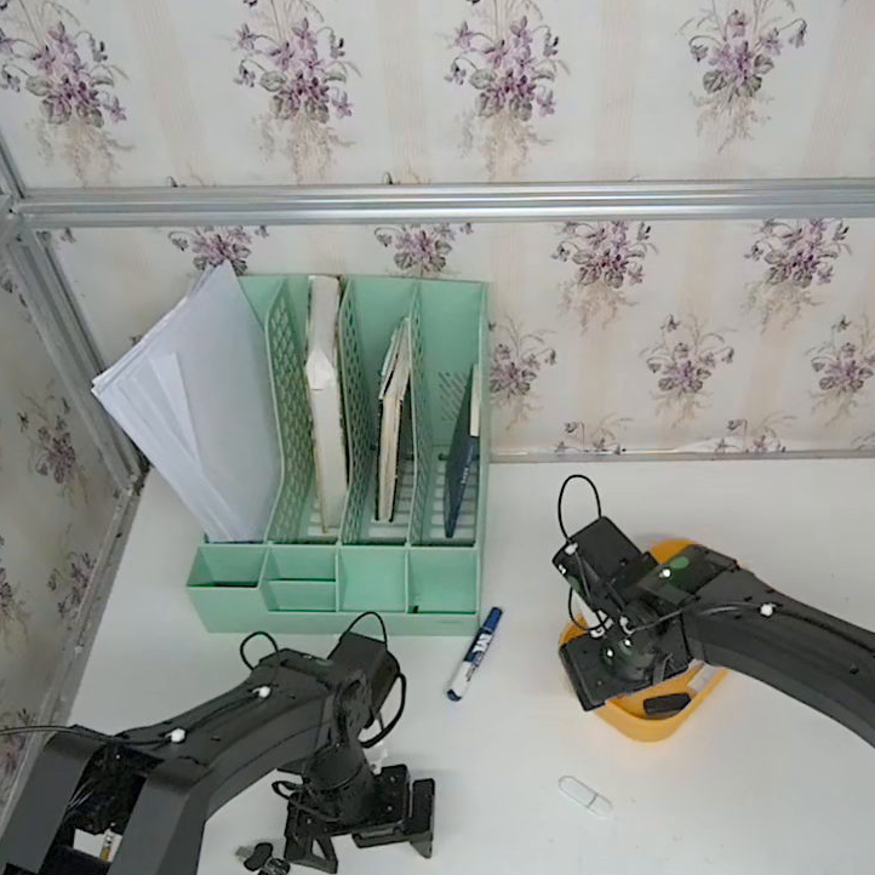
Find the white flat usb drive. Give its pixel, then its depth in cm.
(682, 796), 92.3 cm
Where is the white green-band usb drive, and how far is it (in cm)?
(595, 770), 93.0 cm
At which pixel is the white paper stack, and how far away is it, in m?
(198, 393), 0.971 m
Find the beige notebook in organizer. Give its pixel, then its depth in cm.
(398, 366), 103.0 cm
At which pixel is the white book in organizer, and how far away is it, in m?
(326, 361), 0.945 m
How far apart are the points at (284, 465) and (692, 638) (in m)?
0.630
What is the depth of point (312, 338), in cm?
96.7
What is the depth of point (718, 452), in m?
1.280
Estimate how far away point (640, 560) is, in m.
0.741
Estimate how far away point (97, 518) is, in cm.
121.6
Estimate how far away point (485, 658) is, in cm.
102.5
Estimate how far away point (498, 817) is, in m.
0.914
